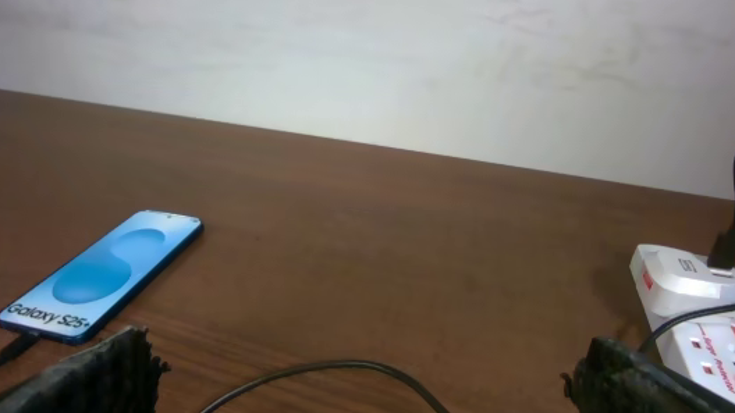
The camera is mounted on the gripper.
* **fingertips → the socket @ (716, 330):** 13.3 inches.
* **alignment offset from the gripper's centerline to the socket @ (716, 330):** Right 9.6 inches, then down 6.0 inches.
